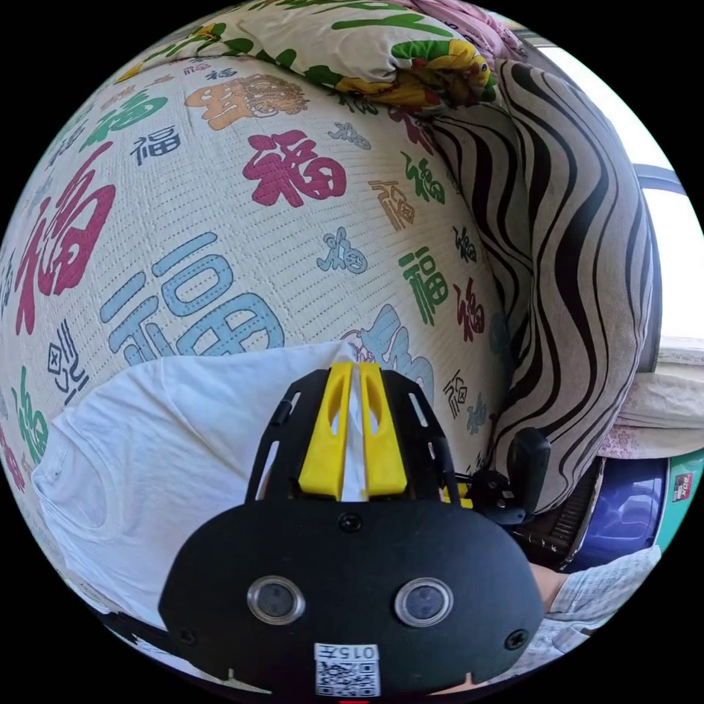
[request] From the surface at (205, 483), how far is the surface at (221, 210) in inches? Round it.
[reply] 11
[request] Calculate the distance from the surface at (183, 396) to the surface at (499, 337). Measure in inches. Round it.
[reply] 25
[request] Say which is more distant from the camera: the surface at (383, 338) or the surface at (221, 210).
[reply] surface at (383, 338)
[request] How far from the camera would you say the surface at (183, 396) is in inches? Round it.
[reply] 6
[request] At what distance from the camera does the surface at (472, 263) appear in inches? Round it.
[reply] 16
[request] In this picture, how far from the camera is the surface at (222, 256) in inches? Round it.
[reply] 7
